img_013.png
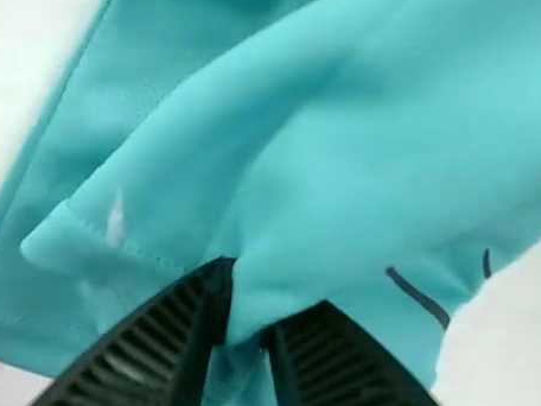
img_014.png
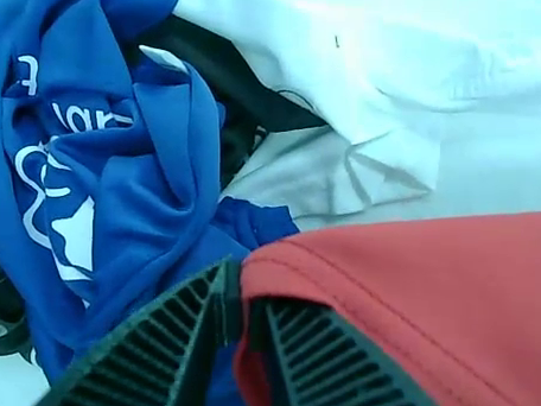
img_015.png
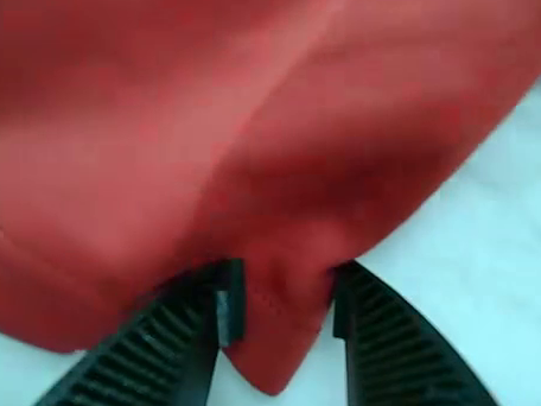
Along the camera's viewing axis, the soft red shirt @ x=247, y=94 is 0.13 m out.
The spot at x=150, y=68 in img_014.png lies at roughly 0.18 m from the camera.
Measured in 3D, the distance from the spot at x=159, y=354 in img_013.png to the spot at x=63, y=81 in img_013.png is 0.08 m.
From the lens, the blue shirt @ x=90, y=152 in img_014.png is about 0.18 m away.
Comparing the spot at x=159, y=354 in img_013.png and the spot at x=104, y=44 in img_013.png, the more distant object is the spot at x=104, y=44 in img_013.png.
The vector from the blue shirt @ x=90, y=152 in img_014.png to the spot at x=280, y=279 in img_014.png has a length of 0.09 m.
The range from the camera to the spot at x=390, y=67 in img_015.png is 0.12 m.
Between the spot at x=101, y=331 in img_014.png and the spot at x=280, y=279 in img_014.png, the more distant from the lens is the spot at x=101, y=331 in img_014.png.
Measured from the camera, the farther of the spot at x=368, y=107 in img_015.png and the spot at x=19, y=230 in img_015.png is the spot at x=19, y=230 in img_015.png.
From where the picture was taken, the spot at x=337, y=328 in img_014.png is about 0.10 m away.
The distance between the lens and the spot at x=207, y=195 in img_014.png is 0.16 m.
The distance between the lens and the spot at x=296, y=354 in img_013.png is 0.10 m.
